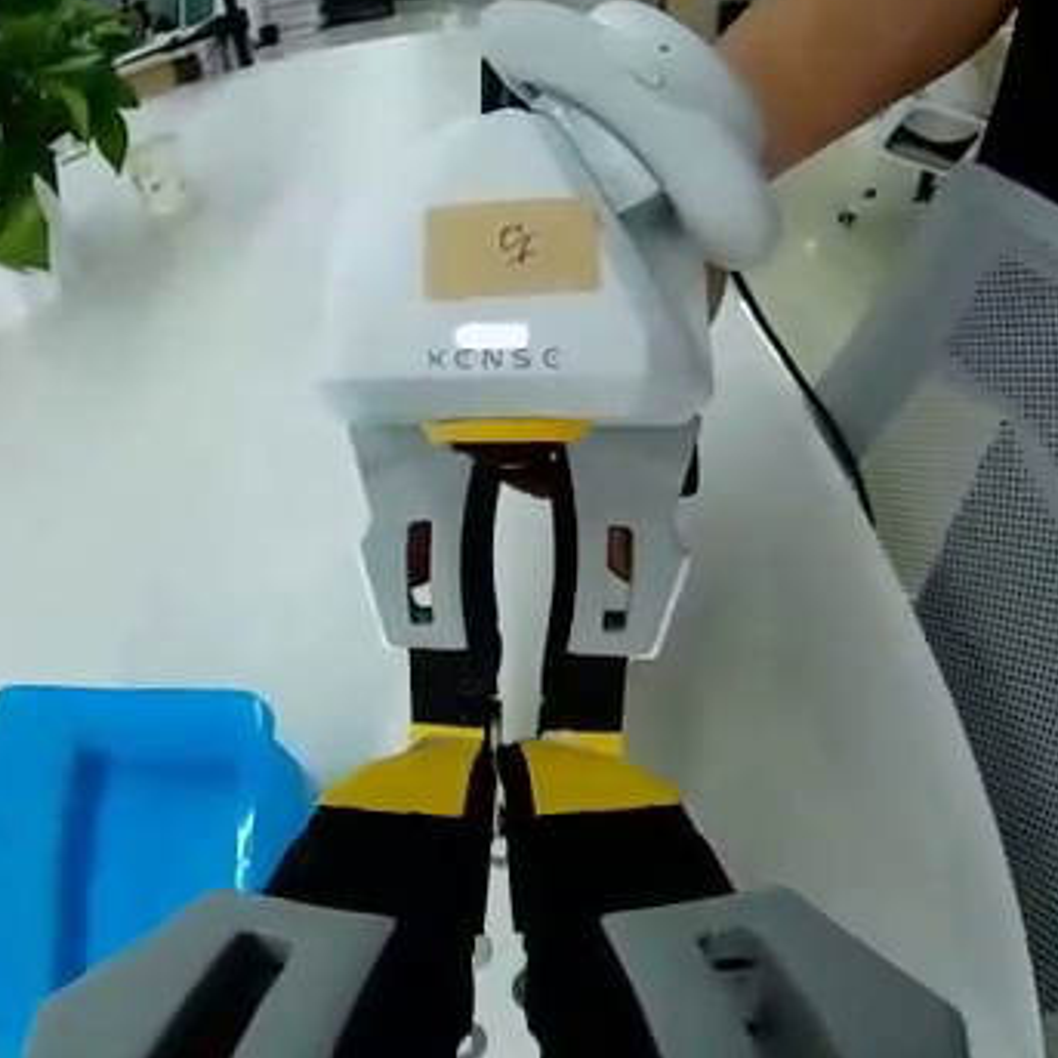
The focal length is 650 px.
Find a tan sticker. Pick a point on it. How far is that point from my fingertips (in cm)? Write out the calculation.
Where the fingertips would meet: pixel (511, 753), depth: about 11.6 cm
Tan sticker: pixel (532, 245), depth: about 8.9 cm
Ahead = object depth - fingertip depth = 8.9 - 11.6 = -2.7 cm
Right of the fingertips: about 0.2 cm
Down from the fingertips: about -8.7 cm
Straight-line distance = sqrt(ahead^2 + right^2 + down^2) = sqrt((-2.7)^2 + 0.2^2 + (-8.7)^2) = 9.1 cm
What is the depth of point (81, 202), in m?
0.740
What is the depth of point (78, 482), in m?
0.333
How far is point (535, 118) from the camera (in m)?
0.095
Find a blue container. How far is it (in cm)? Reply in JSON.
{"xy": [121, 806], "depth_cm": 19.7}
